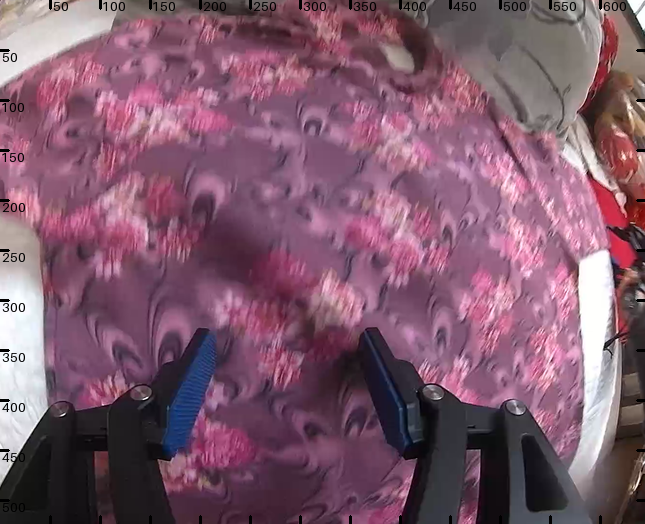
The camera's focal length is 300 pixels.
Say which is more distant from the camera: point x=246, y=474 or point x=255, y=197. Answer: Point x=255, y=197
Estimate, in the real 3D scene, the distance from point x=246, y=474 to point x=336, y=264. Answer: Approximately 10.6cm
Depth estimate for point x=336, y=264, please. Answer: Approximately 14.2cm
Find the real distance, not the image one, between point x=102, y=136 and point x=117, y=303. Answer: Approximately 9.9cm
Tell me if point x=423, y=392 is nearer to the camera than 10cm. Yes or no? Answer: Yes
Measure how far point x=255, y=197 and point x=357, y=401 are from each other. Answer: Approximately 10.8cm
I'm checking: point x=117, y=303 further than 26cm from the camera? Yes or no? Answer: No
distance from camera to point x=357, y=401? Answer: Approximately 12.7cm
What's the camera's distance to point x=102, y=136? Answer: Approximately 12.5cm
